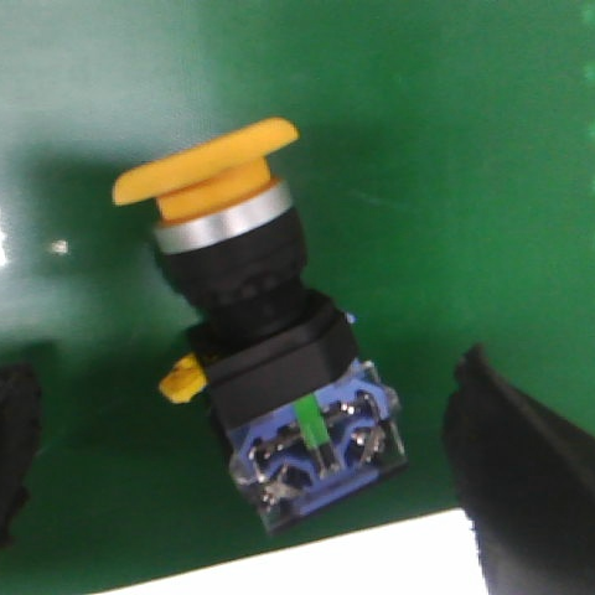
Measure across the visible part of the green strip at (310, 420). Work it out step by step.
Real size: about 1.1 cm
Endpoints: (302, 396), (319, 445)
Size in pixels = sqrt((319 - 302)^2 + (445 - 396)^2) = 52 px
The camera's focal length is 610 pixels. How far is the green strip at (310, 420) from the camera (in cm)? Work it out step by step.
Distance = focal length * real size / size in pixels = 610 * 1.1 / 52 = 12.9 cm
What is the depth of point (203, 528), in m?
0.151
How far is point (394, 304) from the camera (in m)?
0.155
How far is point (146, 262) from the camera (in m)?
0.142
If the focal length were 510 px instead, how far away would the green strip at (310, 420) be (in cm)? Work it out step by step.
Distance = focal length * real size / size in pixels = 510 * 1.1 / 52 = 10.8 cm
